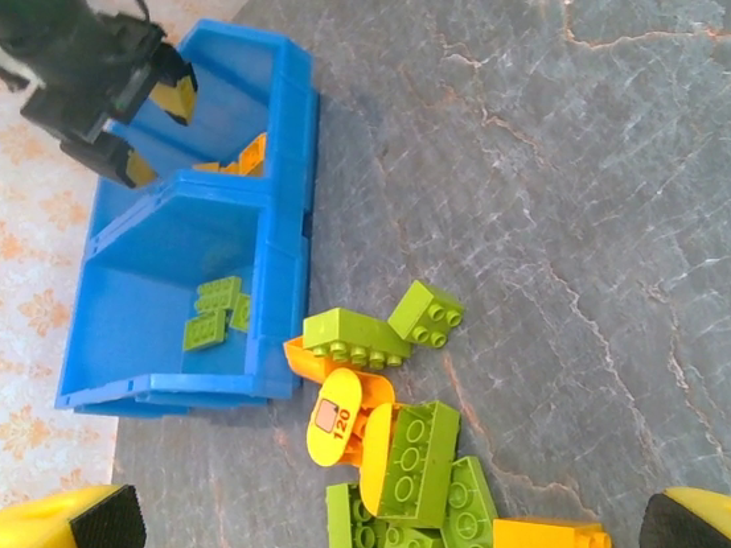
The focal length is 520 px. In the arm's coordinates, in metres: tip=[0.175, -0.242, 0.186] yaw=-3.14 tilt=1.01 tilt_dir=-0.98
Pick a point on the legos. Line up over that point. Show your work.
Legos: pixel (417, 465)
Spot straight below the gripper: (678, 498)
Error right in the image ≈ -0.116 m
Error up in the image ≈ 0.018 m
Image right, in the arm's axes = (cos(yaw), sin(yaw)) = (cos(-3.14), sin(-3.14)) = (-1.000, -0.002)
Image up, in the arm's axes = (-sin(yaw), cos(yaw)) = (0.002, -1.000)
Move = error right * image right + error up * image up = -0.116 * (-1.000, -0.002) + 0.018 * (0.002, -1.000) = (0.116, -0.018) m
Goal = tip + move = (0.175, -0.242) + (0.116, -0.018) = (0.291, -0.260) m
Distance to move = sqrt(0.116^2 + (-0.018)^2) = 0.117 m
Lined up to begin with (within 0.02 m)? 0.117 >= 0.02, so no
